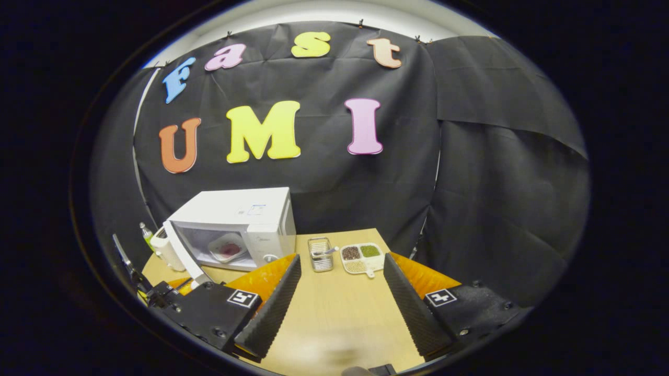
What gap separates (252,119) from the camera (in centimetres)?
64.0

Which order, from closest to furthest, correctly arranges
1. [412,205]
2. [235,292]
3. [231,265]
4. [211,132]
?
1. [235,292]
2. [231,265]
3. [211,132]
4. [412,205]

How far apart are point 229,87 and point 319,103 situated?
19.21 inches

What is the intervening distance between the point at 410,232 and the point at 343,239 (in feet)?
1.70

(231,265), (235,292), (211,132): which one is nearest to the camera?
(235,292)

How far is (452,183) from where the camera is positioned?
735 millimetres

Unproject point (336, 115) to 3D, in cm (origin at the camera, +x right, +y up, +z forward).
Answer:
(0.0, 40.1, 69.5)

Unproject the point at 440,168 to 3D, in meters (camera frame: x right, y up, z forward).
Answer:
(0.593, 0.153, 0.815)

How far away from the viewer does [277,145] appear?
2.317 ft

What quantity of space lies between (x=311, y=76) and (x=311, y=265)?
93.5cm

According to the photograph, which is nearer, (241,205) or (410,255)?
(241,205)

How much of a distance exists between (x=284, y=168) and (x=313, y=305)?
0.64 m

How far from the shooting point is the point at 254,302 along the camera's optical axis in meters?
0.06

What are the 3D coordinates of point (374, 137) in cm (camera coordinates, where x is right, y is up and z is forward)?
(18.1, 29.7, 74.4)

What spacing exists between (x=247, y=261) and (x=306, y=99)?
804 millimetres

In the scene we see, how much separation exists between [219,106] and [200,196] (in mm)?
497

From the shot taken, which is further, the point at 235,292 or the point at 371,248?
the point at 371,248

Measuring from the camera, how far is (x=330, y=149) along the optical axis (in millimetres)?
741

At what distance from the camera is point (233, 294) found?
6.1 centimetres

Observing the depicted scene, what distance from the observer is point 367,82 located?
65.0 cm

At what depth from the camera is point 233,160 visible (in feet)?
2.22

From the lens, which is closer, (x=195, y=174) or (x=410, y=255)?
(x=195, y=174)

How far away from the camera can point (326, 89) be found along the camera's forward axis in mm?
645
